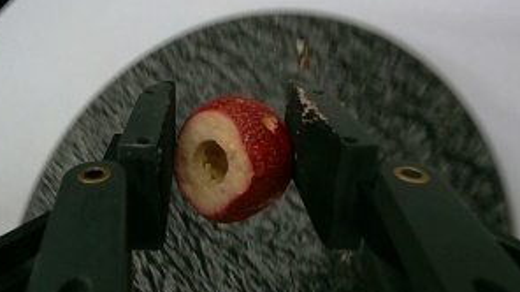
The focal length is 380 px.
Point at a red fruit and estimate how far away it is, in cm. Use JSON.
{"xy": [232, 157], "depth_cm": 8.8}
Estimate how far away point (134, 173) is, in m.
0.075
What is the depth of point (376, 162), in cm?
7.2
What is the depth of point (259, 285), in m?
0.142
